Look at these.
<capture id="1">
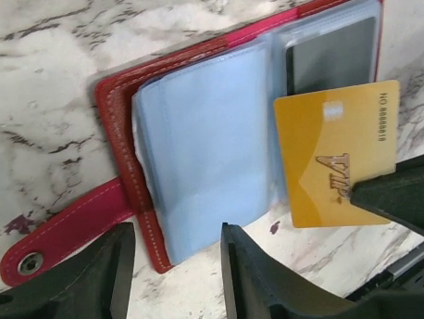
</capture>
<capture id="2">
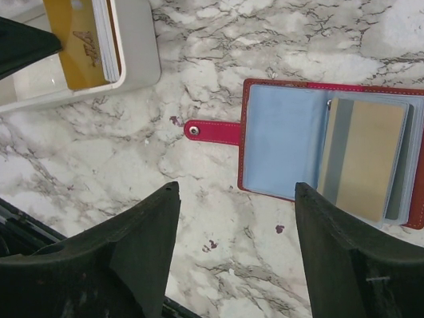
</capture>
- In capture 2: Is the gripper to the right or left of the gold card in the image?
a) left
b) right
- b
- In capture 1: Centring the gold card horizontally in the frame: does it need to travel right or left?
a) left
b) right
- a
